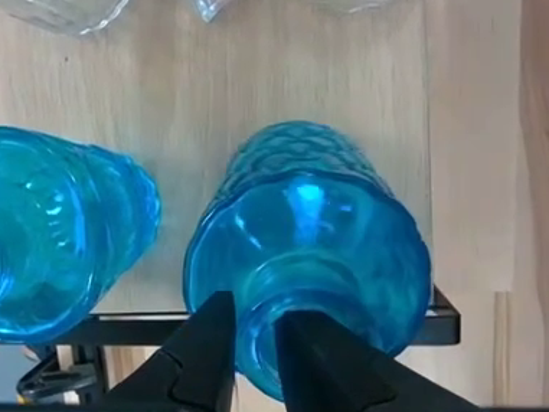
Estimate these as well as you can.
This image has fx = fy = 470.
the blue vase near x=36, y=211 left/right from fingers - 6.3 centimeters left.
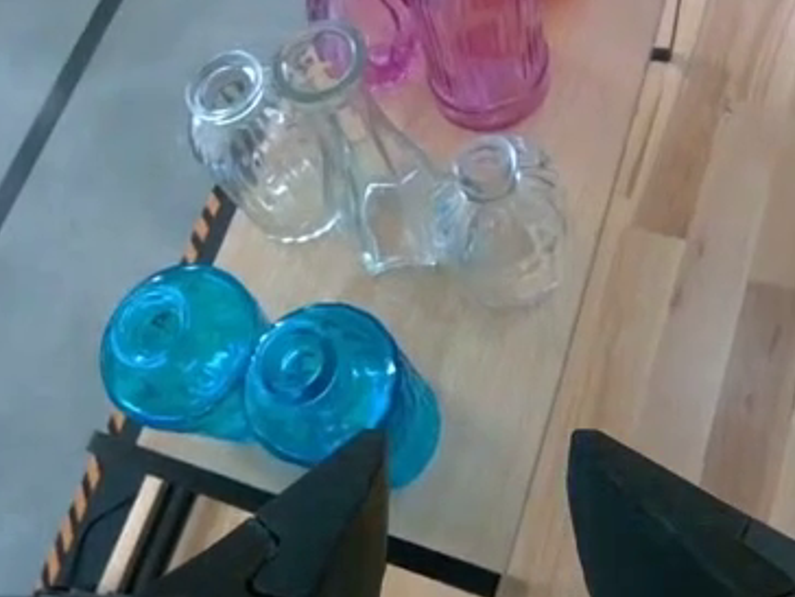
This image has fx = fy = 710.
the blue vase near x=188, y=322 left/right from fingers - 10.2 centimeters left.
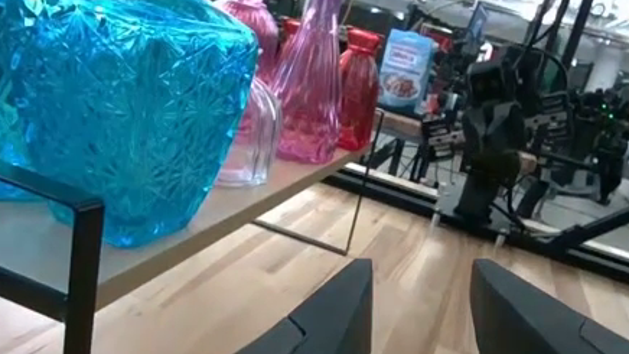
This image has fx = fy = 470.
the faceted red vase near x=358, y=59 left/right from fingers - 3.6 centimeters left.
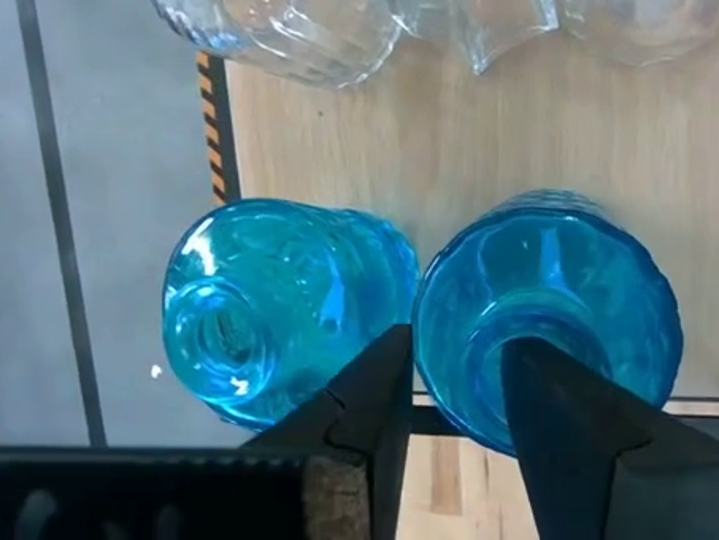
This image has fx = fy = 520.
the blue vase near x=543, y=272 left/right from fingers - 1.6 centimeters right.
